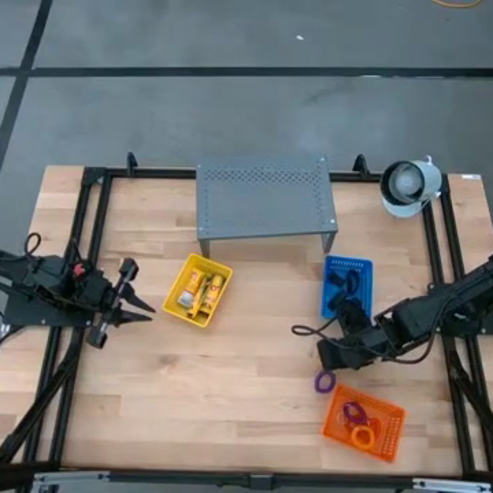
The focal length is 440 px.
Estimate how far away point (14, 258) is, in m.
0.890
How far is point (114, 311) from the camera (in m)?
0.834
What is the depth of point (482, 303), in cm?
88.0
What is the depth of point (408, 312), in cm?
76.9
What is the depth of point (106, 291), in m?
0.849
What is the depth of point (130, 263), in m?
0.870
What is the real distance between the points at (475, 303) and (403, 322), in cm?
22.3
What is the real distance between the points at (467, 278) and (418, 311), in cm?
10.0
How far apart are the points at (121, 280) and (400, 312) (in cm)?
53.7
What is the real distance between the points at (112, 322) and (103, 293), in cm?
5.9
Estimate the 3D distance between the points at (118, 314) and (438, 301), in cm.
58.5
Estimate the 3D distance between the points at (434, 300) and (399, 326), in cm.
8.0
